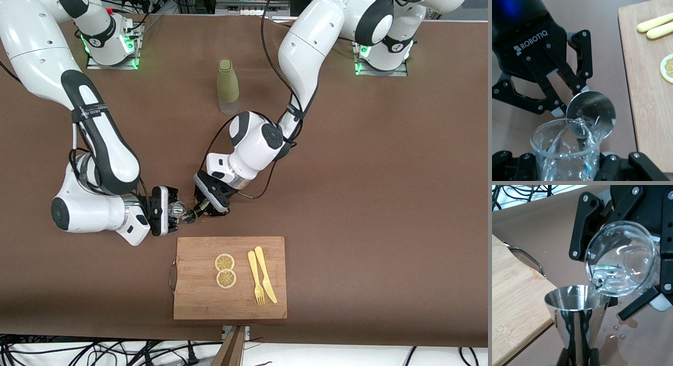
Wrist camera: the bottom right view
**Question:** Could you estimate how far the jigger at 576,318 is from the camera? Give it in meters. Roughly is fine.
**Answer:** 0.11 meters

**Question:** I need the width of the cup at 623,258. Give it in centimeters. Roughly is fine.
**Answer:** 5 centimeters

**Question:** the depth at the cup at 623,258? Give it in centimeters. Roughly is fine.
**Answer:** 12 centimeters

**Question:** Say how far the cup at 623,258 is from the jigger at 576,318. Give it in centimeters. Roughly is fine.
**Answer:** 5 centimeters

